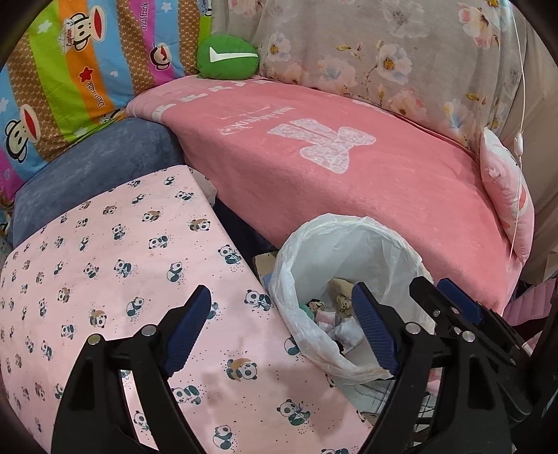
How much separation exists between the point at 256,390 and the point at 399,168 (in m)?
0.523

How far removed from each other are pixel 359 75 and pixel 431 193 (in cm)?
67.5

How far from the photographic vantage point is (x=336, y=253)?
1.300 ft

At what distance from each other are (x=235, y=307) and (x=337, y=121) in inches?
23.53

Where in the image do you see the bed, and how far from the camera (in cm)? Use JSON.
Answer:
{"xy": [331, 168], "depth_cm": 40.7}

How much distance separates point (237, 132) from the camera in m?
0.481

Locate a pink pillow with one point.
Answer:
(505, 196)

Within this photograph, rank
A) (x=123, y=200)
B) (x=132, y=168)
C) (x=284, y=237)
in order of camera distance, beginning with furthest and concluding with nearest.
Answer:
(x=132, y=168) → (x=284, y=237) → (x=123, y=200)

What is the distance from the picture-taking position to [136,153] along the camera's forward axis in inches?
22.48

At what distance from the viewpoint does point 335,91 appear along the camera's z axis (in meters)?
0.861

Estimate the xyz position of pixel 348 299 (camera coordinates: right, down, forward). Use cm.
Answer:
(14.8, 15.8, 43.0)

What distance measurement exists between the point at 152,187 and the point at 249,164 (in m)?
0.223

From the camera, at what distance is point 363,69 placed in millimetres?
691

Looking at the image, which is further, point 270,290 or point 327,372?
point 270,290

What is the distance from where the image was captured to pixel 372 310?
0.092 m

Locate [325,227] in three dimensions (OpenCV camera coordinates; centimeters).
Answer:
(7.4, 0.0, 34.0)

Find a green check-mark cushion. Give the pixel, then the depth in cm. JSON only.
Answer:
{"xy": [226, 58], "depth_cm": 86.6}

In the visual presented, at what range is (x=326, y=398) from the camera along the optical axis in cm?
18.4

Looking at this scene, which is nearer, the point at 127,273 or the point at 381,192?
the point at 127,273

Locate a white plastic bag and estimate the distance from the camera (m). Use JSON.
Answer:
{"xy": [348, 241], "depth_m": 0.379}

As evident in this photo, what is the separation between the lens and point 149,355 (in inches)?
2.37
